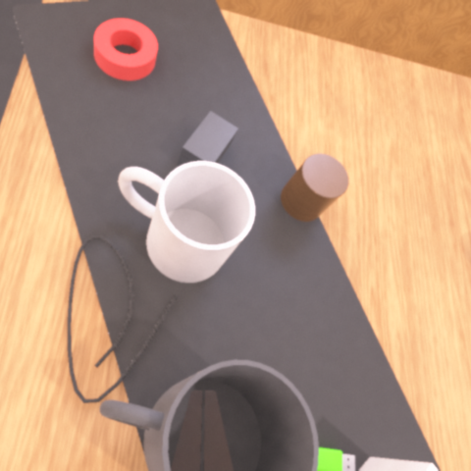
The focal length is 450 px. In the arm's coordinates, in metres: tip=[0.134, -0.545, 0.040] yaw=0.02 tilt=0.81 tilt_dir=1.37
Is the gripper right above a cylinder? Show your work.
Cylinder: pixel (314, 187)
Going straight down, the gripper lands at: (149, 412)
Error right in the picture ~ 0.134 m
Error up in the picture ~ 0.185 m
Picture right, in the arm's axes = (cos(yaw), sin(yaw)) = (cos(0.02), sin(0.02)) = (1.000, 0.020)
Picture up, in the arm's axes = (-sin(yaw), cos(yaw)) = (-0.020, 1.000)
Move = error right * picture right + error up * picture up = 0.134 * (1.000, 0.020) + 0.185 * (-0.020, 1.000) = (0.130, 0.188) m
Goal = tip + move = (0.134, -0.545) + (0.130, 0.188) = (0.264, -0.357) m
Length of the move = sqrt(0.130**2 + 0.188**2) = 0.229 m
Lined up (within 0.02 m)? 0.229 >= 0.02, so no
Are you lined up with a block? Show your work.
Block: pixel (208, 140)
Going straight down, the gripper lands at: (149, 412)
Error right in the picture ~ 0.043 m
Error up in the picture ~ 0.231 m
Picture right, in the arm's axes = (cos(yaw), sin(yaw)) = (cos(0.02), sin(0.02)) = (1.000, 0.020)
Picture up, in the arm's axes = (-sin(yaw), cos(yaw)) = (-0.020, 1.000)
Move = error right * picture right + error up * picture up = 0.043 * (1.000, 0.020) + 0.231 * (-0.020, 1.000) = (0.038, 0.232) m
Goal = tip + move = (0.134, -0.545) + (0.038, 0.232) = (0.172, -0.313) m
Length of the move = sqrt(0.038**2 + 0.232**2) = 0.235 m
Lined up (within 0.02 m)? 0.235 >= 0.02, so no
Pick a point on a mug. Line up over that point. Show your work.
Mug: pixel (248, 414)
Going straight down, the gripper lands at: (149, 412)
Error right in the picture ~ 0.086 m
Error up in the picture ~ 0.002 m
Picture right, in the arm's axes = (cos(yaw), sin(yaw)) = (cos(0.02), sin(0.02)) = (1.000, 0.020)
Picture up, in the arm's axes = (-sin(yaw), cos(yaw)) = (-0.020, 1.000)
Move = error right * picture right + error up * picture up = 0.086 * (1.000, 0.020) + 0.002 * (-0.020, 1.000) = (0.086, 0.004) m
Goal = tip + move = (0.134, -0.545) + (0.086, 0.004) = (0.220, -0.541) m
Length of the move = sqrt(0.086**2 + 0.004**2) = 0.086 m
Already lined up (within 0.02 m)? 0.086 >= 0.02, so no
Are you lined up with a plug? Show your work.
Plug: pixel (335, 460)
Going straight down, the gripper lands at: (149, 412)
Error right in the picture ~ 0.153 m
Error up in the picture ~ -0.029 m
Picture right, in the arm's axes = (cos(yaw), sin(yaw)) = (cos(0.02), sin(0.02)) = (1.000, 0.020)
Picture up, in the arm's axes = (-sin(yaw), cos(yaw)) = (-0.020, 1.000)
Move = error right * picture right + error up * picture up = 0.153 * (1.000, 0.020) + (-0.029) * (-0.020, 1.000) = (0.154, -0.026) m
Goal = tip + move = (0.134, -0.545) + (0.154, -0.026) = (0.288, -0.571) m
Length of the move = sqrt(0.154**2 + (-0.026)**2) = 0.156 m
Lined up (within 0.02 m)? 0.156 >= 0.02, so no
